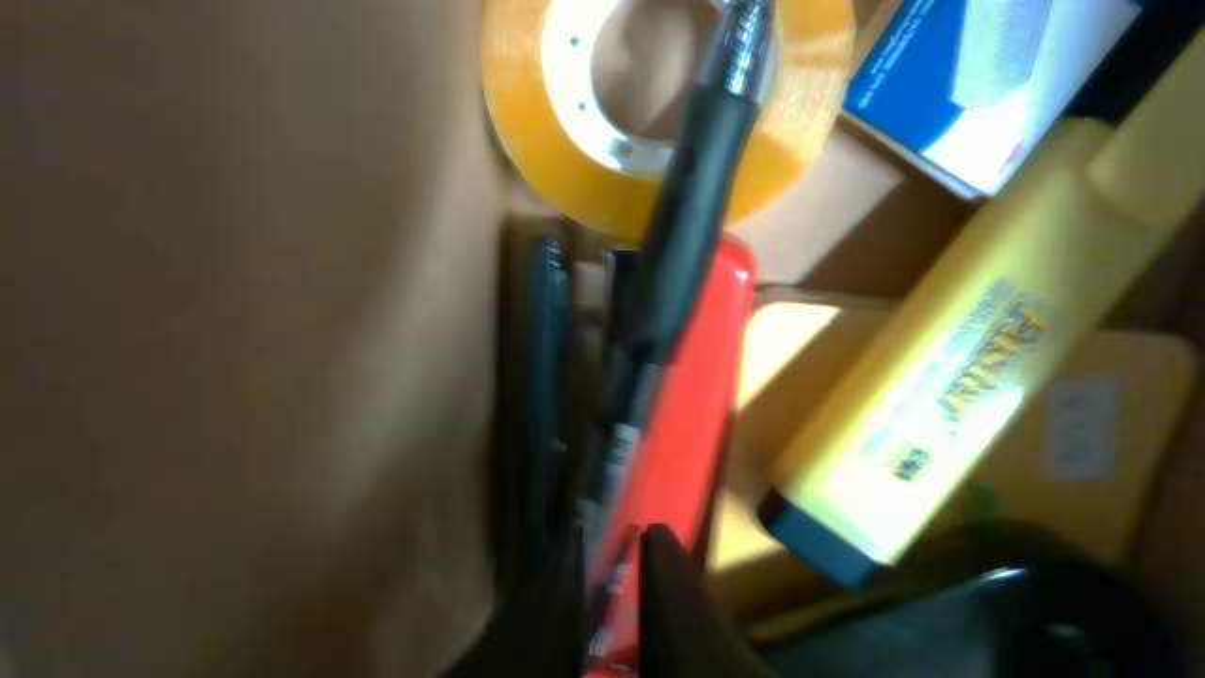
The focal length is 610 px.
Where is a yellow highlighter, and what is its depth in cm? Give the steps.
Pixel: (1051, 251)
Edge pixels: (948, 251), (1067, 352)
Apparent size = sqrt((1067 - 948)^2 + (352 - 251)^2) = 156 px
Physical size ≈ 2.5 cm
Distance = focal length * physical size / apparent size = 610 * 2.5 / 156 = 9.8 cm
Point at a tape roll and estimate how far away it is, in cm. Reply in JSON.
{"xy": [592, 168], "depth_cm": 10.2}
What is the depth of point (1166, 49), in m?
0.088
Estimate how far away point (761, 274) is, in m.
0.114
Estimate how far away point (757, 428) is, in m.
0.117
